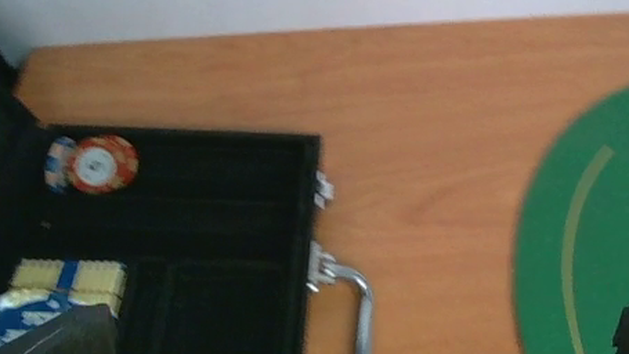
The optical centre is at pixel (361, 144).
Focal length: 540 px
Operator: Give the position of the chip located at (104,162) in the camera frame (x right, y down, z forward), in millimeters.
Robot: (-179, 13, 375)
